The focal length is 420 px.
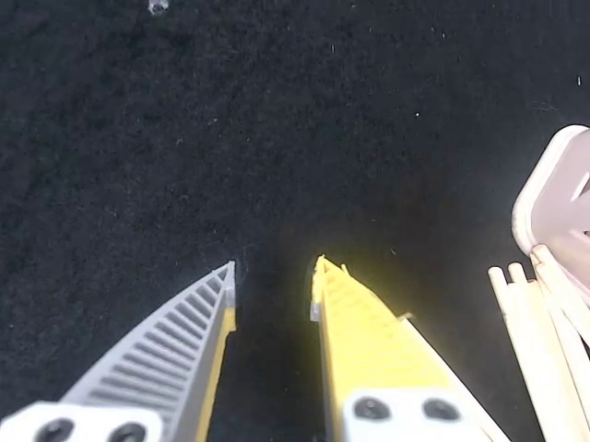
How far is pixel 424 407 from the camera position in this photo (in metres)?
0.077

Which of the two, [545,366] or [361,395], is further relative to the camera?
[545,366]

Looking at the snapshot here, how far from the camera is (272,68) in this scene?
0.165 metres

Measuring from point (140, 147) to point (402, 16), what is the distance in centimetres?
12.3

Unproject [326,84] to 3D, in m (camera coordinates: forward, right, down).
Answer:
(0.170, 0.017, -0.053)

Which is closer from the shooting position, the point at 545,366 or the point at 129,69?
the point at 129,69

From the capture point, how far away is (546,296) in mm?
181

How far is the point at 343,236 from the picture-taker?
167 millimetres

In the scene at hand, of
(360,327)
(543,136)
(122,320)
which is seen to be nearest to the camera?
(360,327)

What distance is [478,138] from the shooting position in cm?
18.6

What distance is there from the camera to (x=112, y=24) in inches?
5.95

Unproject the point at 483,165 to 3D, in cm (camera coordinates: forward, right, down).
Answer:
(18.6, 8.8, -2.2)

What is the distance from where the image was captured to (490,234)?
0.184m

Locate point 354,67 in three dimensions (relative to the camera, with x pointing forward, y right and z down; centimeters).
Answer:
(17.3, 2.9, -6.1)

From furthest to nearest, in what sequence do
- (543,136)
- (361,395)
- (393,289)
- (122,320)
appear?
1. (543,136)
2. (393,289)
3. (122,320)
4. (361,395)

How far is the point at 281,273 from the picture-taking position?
15.9 centimetres

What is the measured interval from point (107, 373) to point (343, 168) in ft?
0.376

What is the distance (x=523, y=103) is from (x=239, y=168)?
5.35 inches

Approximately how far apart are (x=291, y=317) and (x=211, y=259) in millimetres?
38

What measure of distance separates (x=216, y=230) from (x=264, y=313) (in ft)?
0.117

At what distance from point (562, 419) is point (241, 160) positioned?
17.6 centimetres

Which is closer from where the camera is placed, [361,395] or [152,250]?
[361,395]

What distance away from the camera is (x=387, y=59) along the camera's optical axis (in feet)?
0.583
